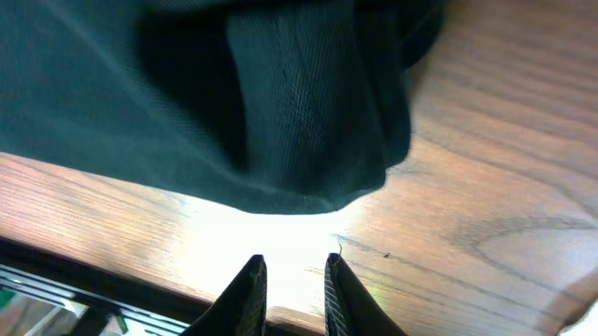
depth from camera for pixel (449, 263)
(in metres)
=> 0.170 metres
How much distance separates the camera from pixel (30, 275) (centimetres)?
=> 26.3 centimetres
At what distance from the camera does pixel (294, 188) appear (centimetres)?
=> 10.0 centimetres
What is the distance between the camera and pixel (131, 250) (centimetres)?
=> 23.4 centimetres
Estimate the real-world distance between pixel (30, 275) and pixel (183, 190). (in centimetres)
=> 21.4 centimetres
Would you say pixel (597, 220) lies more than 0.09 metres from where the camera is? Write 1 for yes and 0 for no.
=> 1
